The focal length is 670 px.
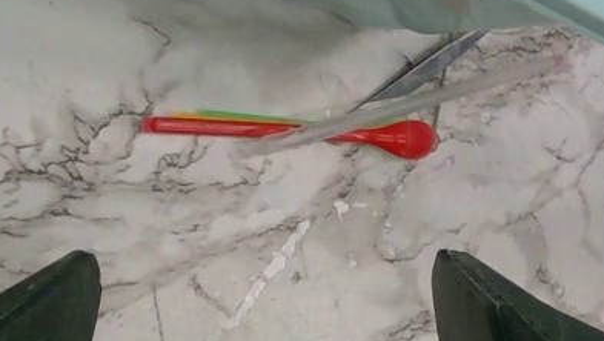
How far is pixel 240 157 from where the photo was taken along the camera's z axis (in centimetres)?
28.0

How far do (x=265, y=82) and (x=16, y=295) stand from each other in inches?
7.28

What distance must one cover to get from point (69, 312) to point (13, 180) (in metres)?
0.12

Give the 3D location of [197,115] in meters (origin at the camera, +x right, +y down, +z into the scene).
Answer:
(-0.042, -0.022, 0.267)

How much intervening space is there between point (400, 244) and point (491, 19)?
132 mm

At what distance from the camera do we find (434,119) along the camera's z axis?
33.3 centimetres

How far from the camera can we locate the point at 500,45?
354 millimetres

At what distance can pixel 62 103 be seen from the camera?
0.794ft

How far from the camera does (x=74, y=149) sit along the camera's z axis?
245 millimetres

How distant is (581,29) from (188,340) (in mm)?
187

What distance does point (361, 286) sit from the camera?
316mm

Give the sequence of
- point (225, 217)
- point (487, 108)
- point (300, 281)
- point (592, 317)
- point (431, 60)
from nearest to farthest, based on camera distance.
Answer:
point (225, 217) < point (300, 281) < point (431, 60) < point (487, 108) < point (592, 317)

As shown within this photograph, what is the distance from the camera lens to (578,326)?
9.8cm

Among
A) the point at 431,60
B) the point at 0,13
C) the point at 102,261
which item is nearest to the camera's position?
the point at 0,13

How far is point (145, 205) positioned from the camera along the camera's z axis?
0.26 metres

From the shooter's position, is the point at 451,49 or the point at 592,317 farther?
the point at 592,317

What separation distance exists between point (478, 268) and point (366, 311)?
0.642ft

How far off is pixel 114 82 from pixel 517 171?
8.81 inches

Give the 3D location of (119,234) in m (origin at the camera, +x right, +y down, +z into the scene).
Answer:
(-0.070, 0.025, 0.255)

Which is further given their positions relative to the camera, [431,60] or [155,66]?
[431,60]

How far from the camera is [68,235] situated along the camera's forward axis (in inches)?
9.64

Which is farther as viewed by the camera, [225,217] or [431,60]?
[431,60]

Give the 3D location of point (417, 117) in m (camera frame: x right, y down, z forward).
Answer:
(0.056, -0.026, 0.327)
